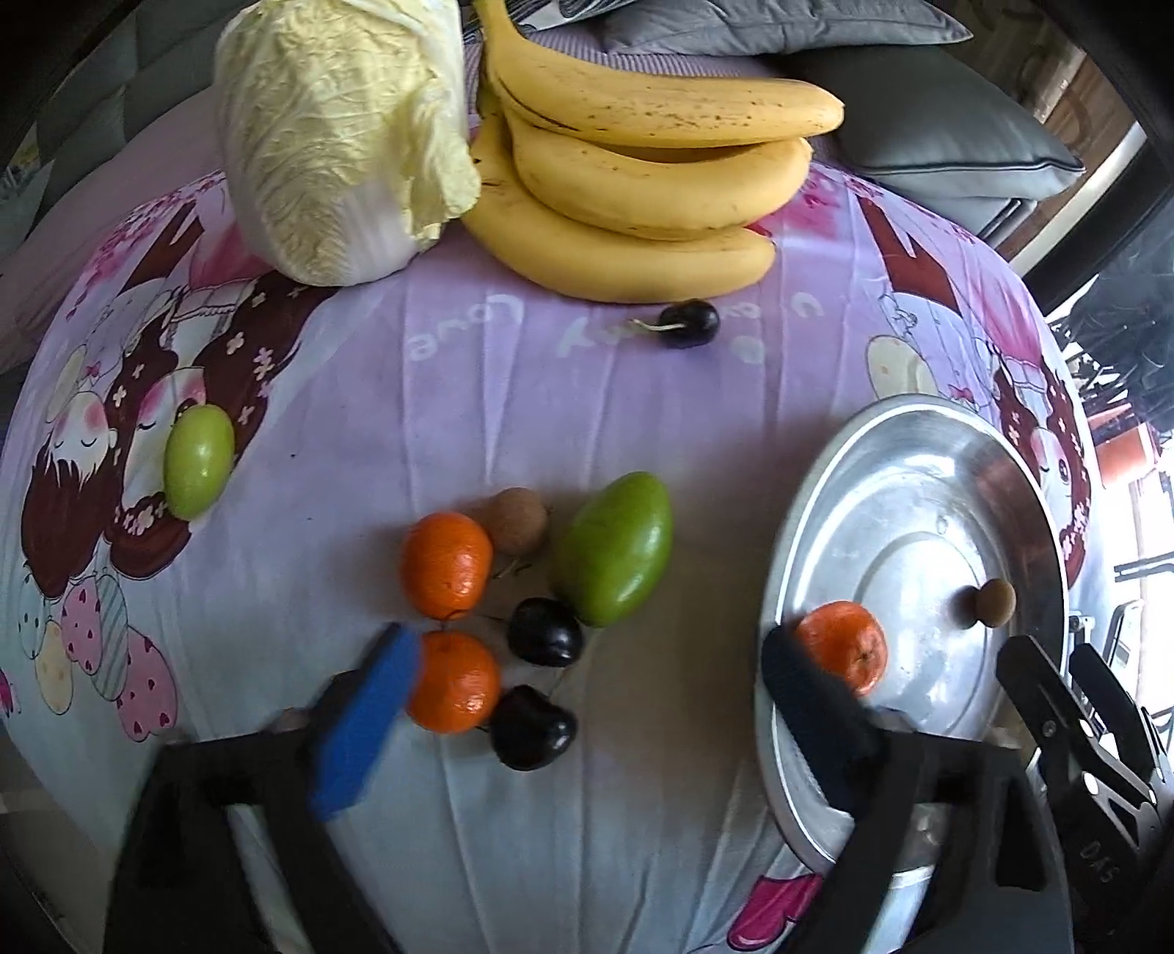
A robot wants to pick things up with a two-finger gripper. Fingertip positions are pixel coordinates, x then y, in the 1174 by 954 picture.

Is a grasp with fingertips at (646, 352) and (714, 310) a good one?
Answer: Yes

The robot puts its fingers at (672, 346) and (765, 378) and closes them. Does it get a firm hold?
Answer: No

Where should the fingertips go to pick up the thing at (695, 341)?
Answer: [[627, 312], [741, 349]]

